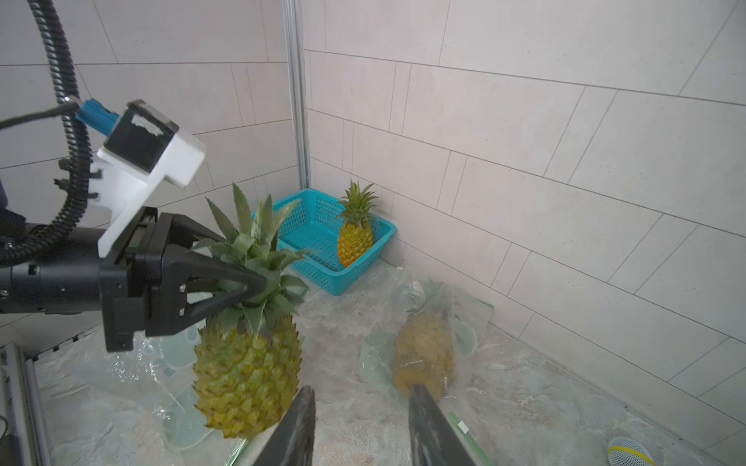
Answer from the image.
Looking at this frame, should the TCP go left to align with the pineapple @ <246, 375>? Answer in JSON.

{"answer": true}

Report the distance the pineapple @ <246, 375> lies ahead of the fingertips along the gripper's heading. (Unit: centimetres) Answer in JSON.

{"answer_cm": 11.2}

